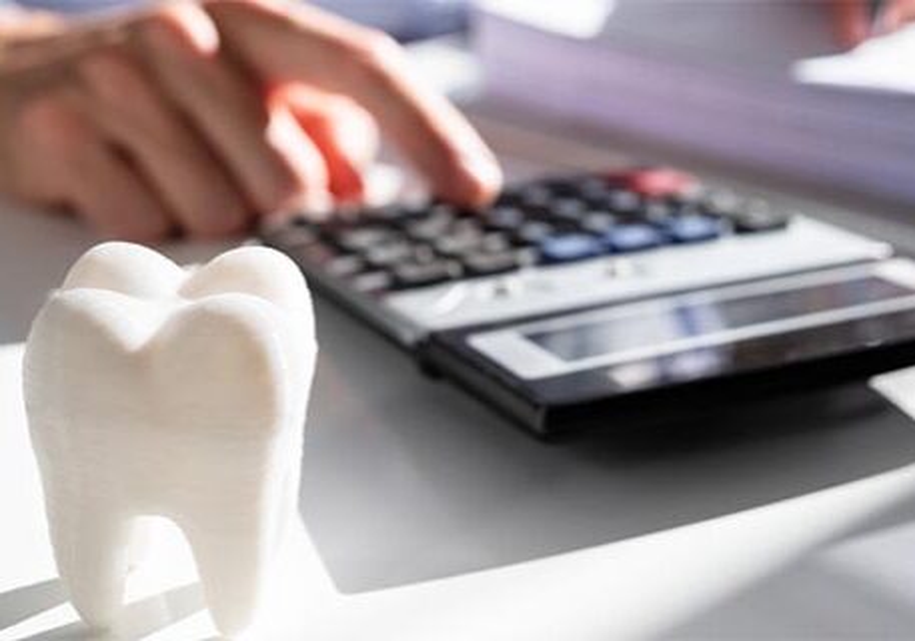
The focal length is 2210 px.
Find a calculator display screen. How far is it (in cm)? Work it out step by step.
Location: (705, 317)
Edges: (525, 337), (909, 289)
Span in pixels = √((909 - 525)² + (337 - 289)²) = 387 px
Physical span ≈ 8.3 cm
Distance from the camera = focal length × physical span / span in pixels = 2210 × 8.3 / 387 = 47.4 cm
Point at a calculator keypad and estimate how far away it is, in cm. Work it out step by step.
Location: (523, 229)
Edges: (271, 241), (787, 217)
Span in pixels = √((787 - 271)² + (241 - 217)²) = 517 px
Physical span ≈ 12.7 cm
Distance from the camera = focal length × physical span / span in pixels = 2210 × 12.7 / 517 = 54.3 cm
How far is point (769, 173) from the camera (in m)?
0.639
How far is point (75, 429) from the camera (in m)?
0.378
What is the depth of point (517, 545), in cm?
41.5
